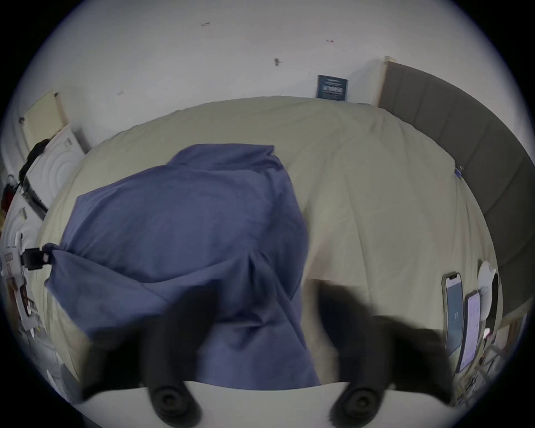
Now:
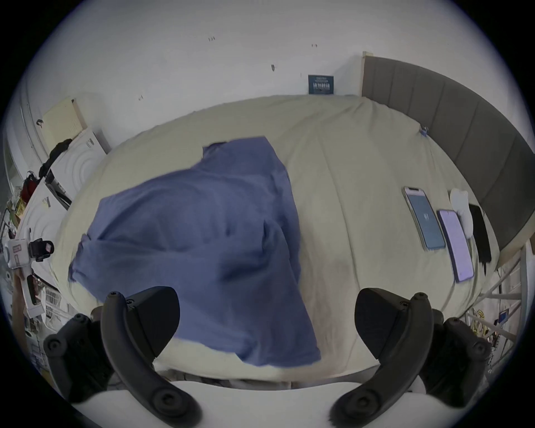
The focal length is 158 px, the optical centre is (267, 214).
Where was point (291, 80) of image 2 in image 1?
[297, 79]
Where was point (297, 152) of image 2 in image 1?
[315, 217]
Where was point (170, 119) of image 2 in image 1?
[151, 118]
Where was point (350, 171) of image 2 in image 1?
[393, 263]
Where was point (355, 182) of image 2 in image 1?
[398, 287]
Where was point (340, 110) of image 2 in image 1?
[365, 129]
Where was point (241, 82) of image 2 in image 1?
[236, 77]
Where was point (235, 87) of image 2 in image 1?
[228, 82]
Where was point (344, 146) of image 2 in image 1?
[384, 205]
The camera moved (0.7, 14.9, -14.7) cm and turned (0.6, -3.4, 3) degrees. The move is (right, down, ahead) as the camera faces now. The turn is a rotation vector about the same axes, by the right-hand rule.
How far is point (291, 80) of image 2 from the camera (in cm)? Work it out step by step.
Same point in image 1: (297, 79)
Lens distortion: too large to triangulate
Depth ≈ 78.6 cm
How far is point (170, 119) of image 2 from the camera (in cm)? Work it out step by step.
Same point in image 1: (151, 118)
Lens distortion: too large to triangulate
Depth ≈ 91.3 cm
